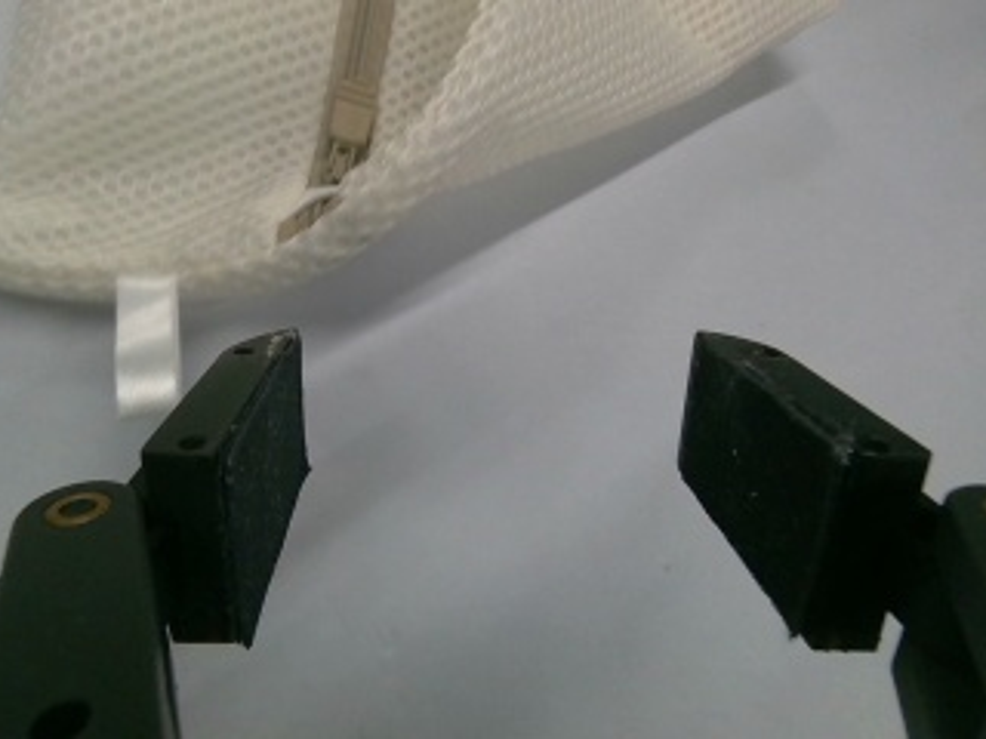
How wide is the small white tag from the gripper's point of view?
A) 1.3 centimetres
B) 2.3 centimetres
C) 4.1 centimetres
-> A
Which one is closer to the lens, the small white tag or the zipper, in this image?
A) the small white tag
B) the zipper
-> A
